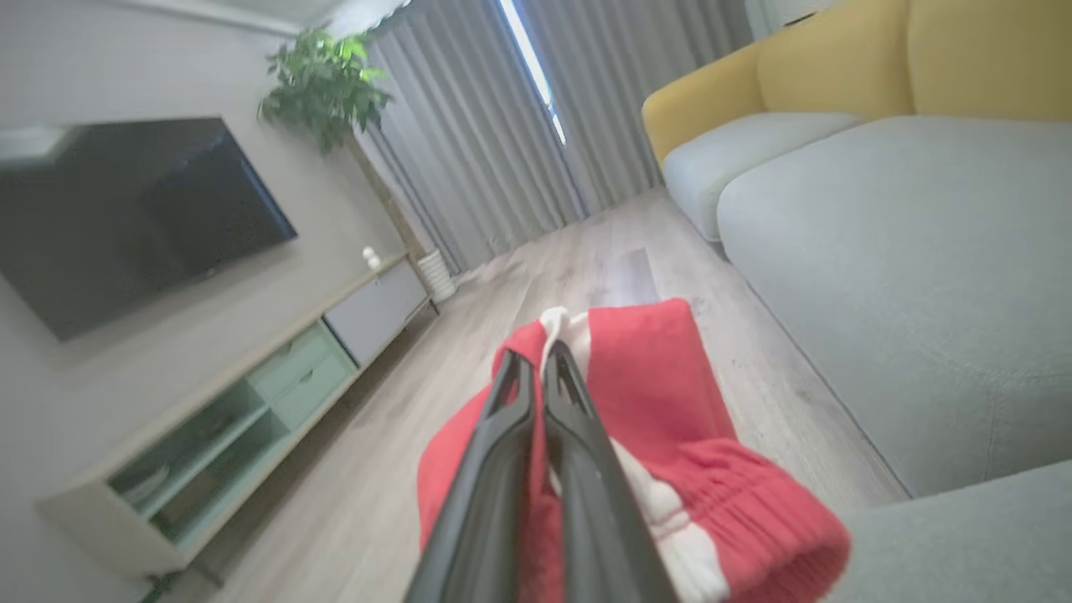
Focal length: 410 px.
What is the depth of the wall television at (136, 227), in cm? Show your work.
Actual size ≈ 74.4 cm
Edge pixels: (90, 124), (166, 293)
Size in the image = √((166 - 90)² + (293 - 124)²) = 185 px
Distance from the camera = focal length × actual size / size in the image = 410 × 74.4 / 185 = 164.9 cm
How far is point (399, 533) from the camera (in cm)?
111.3
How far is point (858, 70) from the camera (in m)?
1.31
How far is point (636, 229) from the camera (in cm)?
253.8
